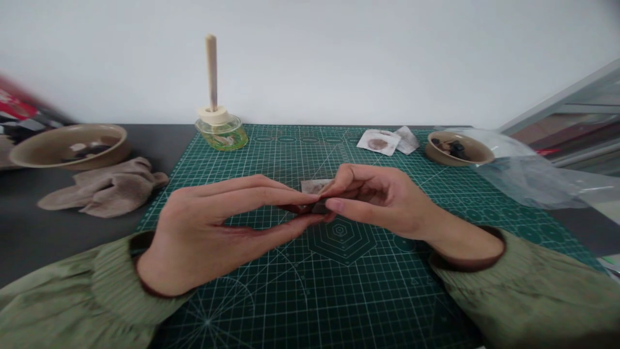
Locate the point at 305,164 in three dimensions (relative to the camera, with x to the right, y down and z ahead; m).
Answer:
(-0.003, -0.025, 0.272)

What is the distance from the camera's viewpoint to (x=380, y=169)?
143 mm

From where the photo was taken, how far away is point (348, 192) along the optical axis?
0.544 ft

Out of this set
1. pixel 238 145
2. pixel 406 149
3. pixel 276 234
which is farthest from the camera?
pixel 406 149

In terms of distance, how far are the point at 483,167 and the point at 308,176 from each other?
36.3cm

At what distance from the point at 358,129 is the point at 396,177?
27.2 centimetres

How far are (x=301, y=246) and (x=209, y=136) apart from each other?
0.832 feet

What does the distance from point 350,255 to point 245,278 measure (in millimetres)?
119

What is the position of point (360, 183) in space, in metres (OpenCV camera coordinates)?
(0.056, 0.012, 0.161)

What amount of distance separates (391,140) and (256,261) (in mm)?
356

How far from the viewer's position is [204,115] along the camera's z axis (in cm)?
22.4

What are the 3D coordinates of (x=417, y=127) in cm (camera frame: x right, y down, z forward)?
(28.7, -16.3, 39.2)

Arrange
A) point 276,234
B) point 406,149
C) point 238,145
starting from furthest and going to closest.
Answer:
point 406,149
point 238,145
point 276,234

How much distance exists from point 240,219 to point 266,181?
6.3 cm

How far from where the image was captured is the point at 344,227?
0.201 m

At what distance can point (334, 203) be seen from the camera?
128 millimetres

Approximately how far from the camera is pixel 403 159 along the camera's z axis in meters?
0.305

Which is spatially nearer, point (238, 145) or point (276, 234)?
point (276, 234)

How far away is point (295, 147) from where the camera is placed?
0.302 m

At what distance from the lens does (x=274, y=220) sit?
151mm

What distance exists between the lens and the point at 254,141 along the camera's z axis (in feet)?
0.983
